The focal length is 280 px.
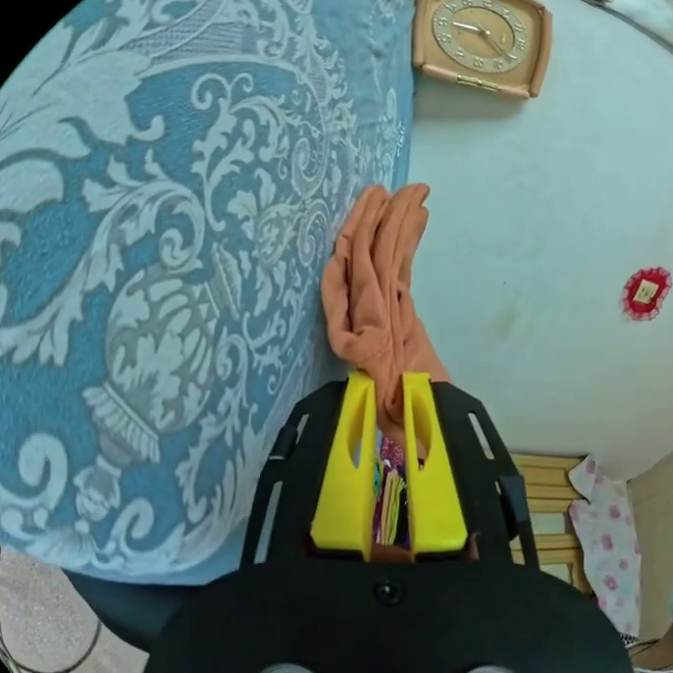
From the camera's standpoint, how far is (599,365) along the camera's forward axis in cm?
102.6

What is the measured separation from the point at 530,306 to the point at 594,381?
0.716 m

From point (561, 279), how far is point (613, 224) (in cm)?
32.4

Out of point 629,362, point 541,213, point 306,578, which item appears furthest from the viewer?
point 629,362

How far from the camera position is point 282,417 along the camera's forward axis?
245 millimetres

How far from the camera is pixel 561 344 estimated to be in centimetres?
105.8

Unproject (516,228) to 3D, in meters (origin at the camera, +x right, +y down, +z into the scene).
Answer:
(0.630, -0.428, 0.840)

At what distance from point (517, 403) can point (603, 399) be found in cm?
60.6

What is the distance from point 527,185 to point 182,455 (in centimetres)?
110.5

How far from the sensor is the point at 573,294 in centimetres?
89.4

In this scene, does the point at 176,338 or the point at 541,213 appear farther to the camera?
the point at 541,213

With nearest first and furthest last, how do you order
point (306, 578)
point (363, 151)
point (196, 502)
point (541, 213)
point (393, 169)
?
point (306, 578) < point (196, 502) < point (363, 151) < point (393, 169) < point (541, 213)

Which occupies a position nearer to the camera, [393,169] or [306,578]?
[306,578]

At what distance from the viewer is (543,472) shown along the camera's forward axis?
1.512 metres

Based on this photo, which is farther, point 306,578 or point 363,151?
point 363,151

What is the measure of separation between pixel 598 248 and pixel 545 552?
191.0 cm

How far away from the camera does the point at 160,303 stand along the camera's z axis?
108 millimetres

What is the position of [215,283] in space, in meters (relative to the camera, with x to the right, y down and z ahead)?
(-0.066, -0.030, 0.144)

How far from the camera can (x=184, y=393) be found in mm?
126

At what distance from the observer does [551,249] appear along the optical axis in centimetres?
83.1

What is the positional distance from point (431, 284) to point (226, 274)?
3.492 ft

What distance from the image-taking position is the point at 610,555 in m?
0.838

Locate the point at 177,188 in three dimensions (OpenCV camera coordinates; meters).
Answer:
(-0.071, -0.066, 0.105)
